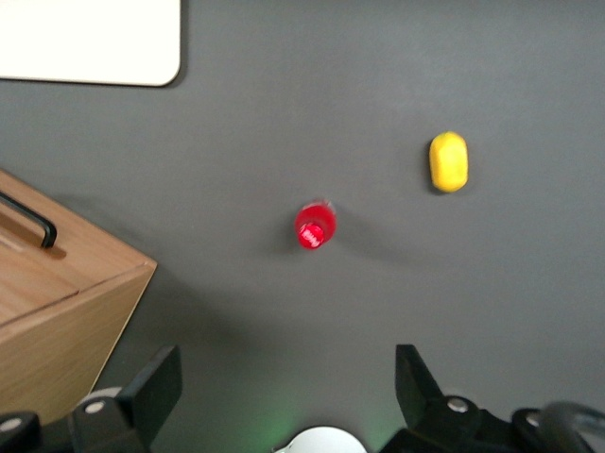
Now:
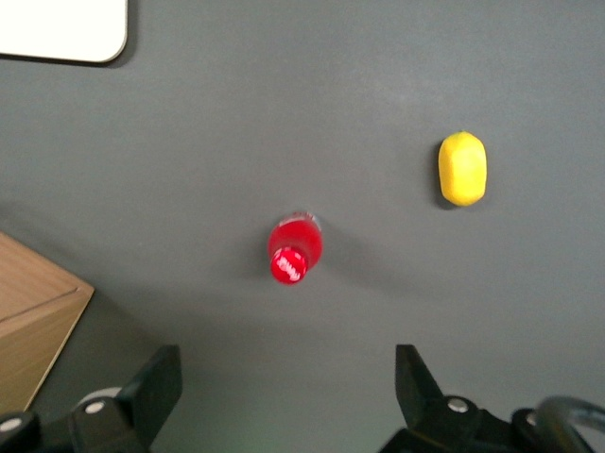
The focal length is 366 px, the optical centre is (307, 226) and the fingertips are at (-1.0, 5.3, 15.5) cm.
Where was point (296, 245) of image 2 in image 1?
[316, 221]
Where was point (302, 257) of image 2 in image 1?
[321, 229]
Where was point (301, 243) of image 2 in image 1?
[320, 220]
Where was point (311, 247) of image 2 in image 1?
[328, 223]
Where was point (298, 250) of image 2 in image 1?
[318, 225]
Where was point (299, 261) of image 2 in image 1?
[319, 233]
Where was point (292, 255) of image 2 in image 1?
[313, 228]
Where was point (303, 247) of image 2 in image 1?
[322, 223]
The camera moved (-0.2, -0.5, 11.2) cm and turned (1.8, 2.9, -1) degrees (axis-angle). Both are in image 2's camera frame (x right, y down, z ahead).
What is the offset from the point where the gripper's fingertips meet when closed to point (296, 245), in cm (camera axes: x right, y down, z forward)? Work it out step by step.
Match in image 1: (316, 221)
Lens distortion: small, but the point shifts too little to triangulate reliably
Depth by eye ≈ 27.9 cm
Right of the camera = (x − centre x) × depth / focal length = (296 − 307) × 27.9 / 366 = -0.8 cm
Down from the camera = (y − centre y) × depth / focal length = (245 − 226) × 27.9 / 366 = 1.4 cm
Offset = (right, down, depth) − fingertips = (-0.8, 1.4, 27.9) − (-1.0, 5.3, 15.5) = (0.2, -3.9, 12.4) cm
Would the fingertips close on that exact spot? no
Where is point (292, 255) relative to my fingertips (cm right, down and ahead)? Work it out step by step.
Match in image 1: (313, 228)
Lens distortion: small, but the point shifts too little to triangulate reliably
Depth by eye ≈ 26.8 cm
Right of the camera = (x − centre x) × depth / focal length = (292 − 307) × 26.8 / 366 = -1.1 cm
Down from the camera = (y − centre y) × depth / focal length = (255 − 226) × 26.8 / 366 = 2.1 cm
Offset = (right, down, depth) − fingertips = (-1.1, 2.1, 26.8) − (-1.0, 5.3, 15.5) = (-0.1, -3.2, 11.3) cm
Would the fingertips close on that exact spot? no
